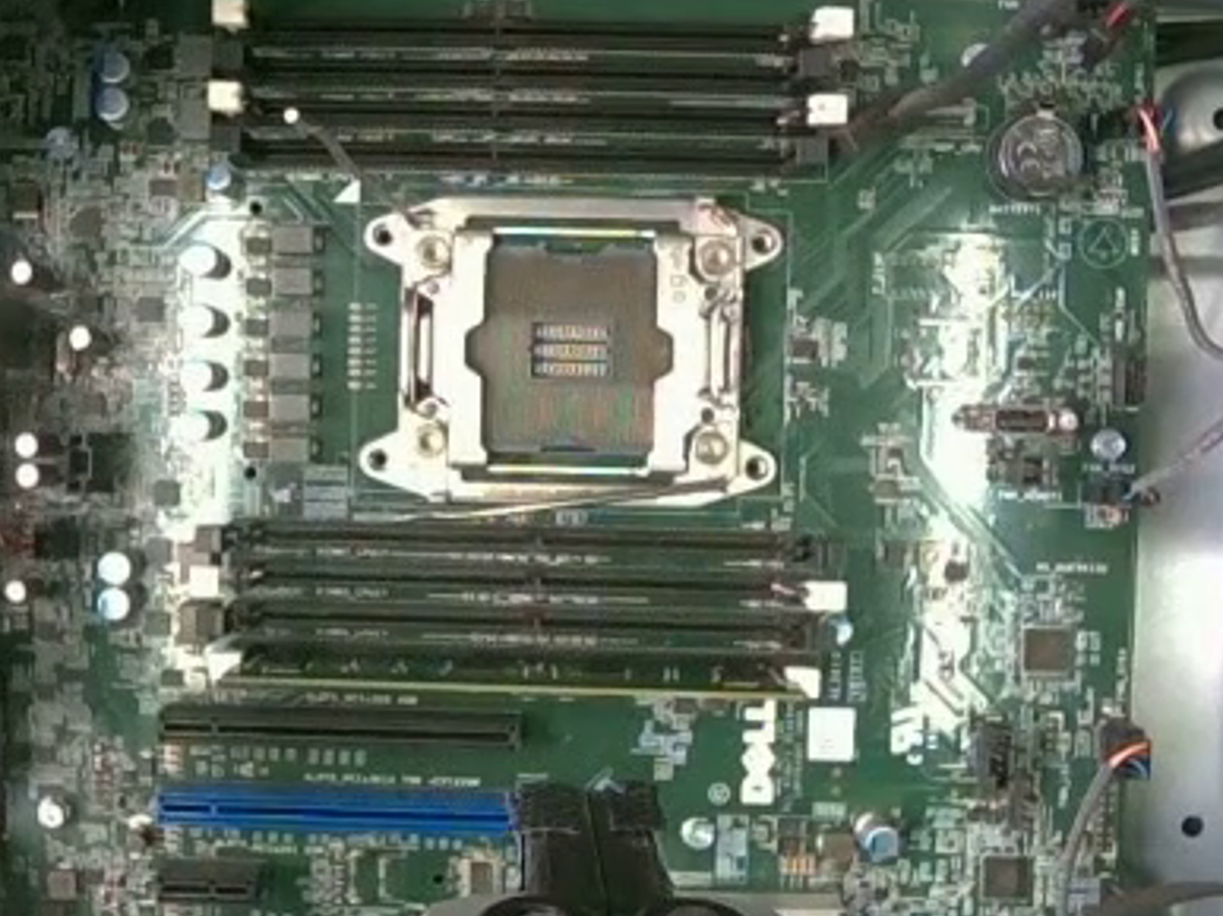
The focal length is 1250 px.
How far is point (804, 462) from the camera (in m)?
0.31
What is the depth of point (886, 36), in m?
0.31
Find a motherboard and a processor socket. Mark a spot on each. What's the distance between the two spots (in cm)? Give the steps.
Motherboard: pixel (510, 412), depth ≈ 31.1 cm
Processor socket: pixel (573, 330), depth ≈ 31.0 cm
Difference across the image ≈ 2.6 cm
Depth difference = 31.1 − 31.0 = 0.1 cm
Distance = √(difference across the image² + depth difference²) = √(2.6² + 0.1²) = 2.6 cm
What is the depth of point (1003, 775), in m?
0.31
